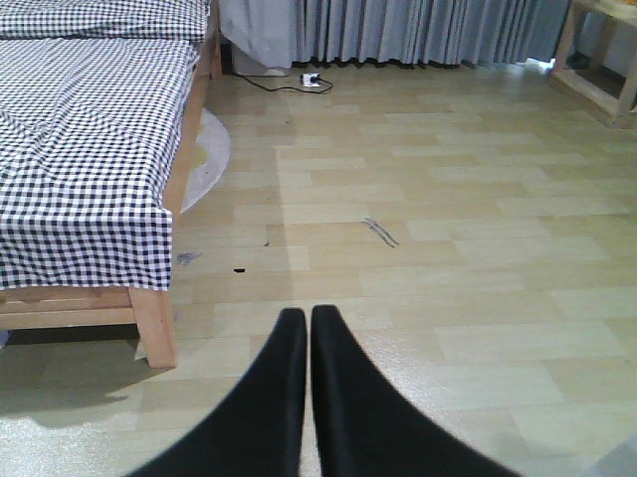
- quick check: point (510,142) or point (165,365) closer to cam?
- point (165,365)
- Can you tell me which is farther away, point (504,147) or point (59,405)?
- point (504,147)
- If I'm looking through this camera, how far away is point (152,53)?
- 1.69 m
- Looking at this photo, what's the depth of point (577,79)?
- 2.92 m
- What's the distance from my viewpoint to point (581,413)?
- 1.17 m
